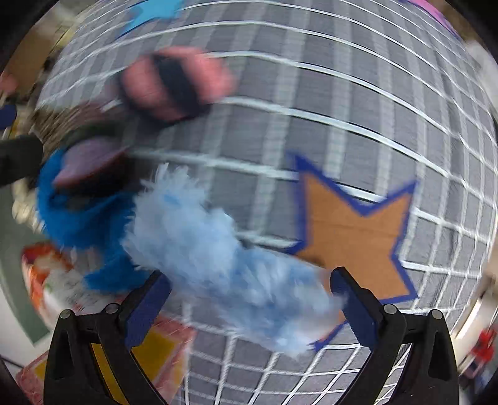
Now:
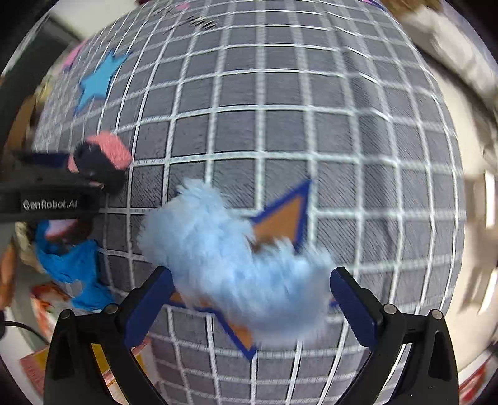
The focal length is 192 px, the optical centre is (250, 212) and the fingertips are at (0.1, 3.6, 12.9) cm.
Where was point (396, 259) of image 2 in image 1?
[451, 265]
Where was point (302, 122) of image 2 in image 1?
[415, 124]
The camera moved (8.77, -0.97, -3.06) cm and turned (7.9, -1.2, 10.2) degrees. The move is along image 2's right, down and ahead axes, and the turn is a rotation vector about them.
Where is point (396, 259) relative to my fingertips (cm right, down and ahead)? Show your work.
In image 1: (451, 265)
Lens distortion: too large to triangulate
Depth ≈ 12.9 cm
Right of the camera ≈ 12.8 cm
Down from the camera ≈ 4.1 cm
Offset = (right, down, depth) - fingertips = (12.8, 4.1, 12.9) - (0.1, 3.6, 12.9) = (12.7, 0.5, 0.0) cm
If I closed now, would that point be between the fingertips? no
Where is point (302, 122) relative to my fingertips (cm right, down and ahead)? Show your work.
In image 1: (415, 124)
Lens distortion: too large to triangulate
Depth ≈ 14.3 cm
Right of the camera ≈ 4.2 cm
Down from the camera ≈ -7.5 cm
Offset = (right, down, depth) - fingertips = (4.2, -7.5, 14.3) - (0.1, 3.6, 12.9) = (4.1, -11.1, 1.4) cm
If I closed now, would that point be between the fingertips? no
